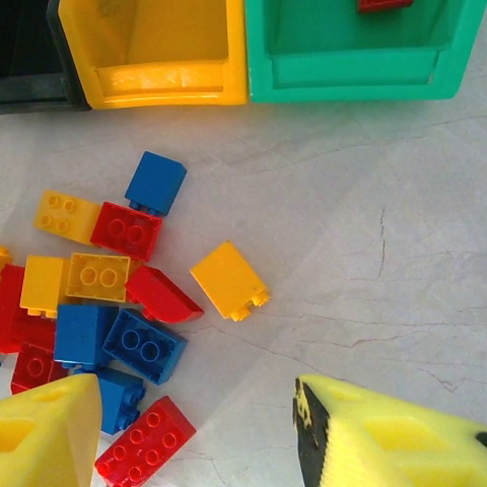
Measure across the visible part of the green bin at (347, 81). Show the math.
Actual span ≈ 11.9 cm
Edges: (249, 51), (471, 51)
Span in the image = 471 - 249 = 222 px
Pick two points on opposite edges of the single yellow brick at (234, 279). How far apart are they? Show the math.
Actual span ≈ 3.3 cm
Edges: (209, 300), (251, 267)
Span in the image = √((251 - 209)² + (300 - 267)²) = 53 px
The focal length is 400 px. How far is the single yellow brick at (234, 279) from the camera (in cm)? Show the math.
Distance from the camera = focal length · actual span / span in the image = 400 · 3.3 / 53 = 24.9 cm
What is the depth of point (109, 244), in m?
0.286
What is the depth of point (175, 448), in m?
0.249
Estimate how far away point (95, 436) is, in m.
0.090
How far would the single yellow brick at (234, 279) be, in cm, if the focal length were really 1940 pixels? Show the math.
Distance from the camera = focal length · actual span / span in the image = 1940 · 3.3 / 53 = 120.8 cm
